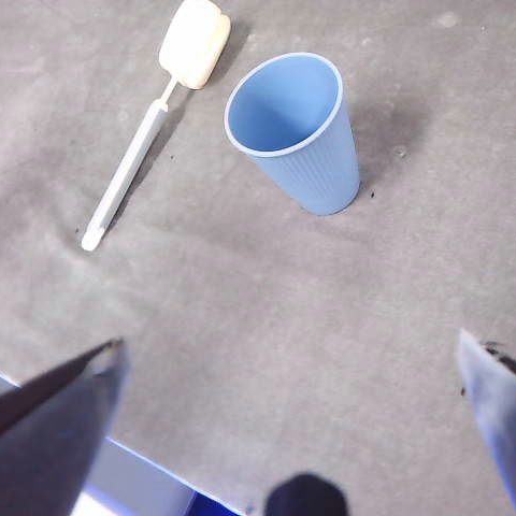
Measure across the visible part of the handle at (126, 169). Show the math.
Real size ≈ 16.8 cm
Edge pixels: (84, 249), (163, 101)
Size in pixels = sqrt((163 - 84)^2 + (249 - 101)^2) = 168 px
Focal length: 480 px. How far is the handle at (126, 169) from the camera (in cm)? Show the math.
Depth = focal length * real size / size in pixels = 480 * 16.8 / 168 = 48.0 cm
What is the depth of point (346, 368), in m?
0.346
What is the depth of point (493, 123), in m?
0.381
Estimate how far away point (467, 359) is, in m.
0.111
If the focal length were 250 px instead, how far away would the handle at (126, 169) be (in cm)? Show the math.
Depth = focal length * real size / size in pixels = 250 * 16.8 / 168 = 25.0 cm
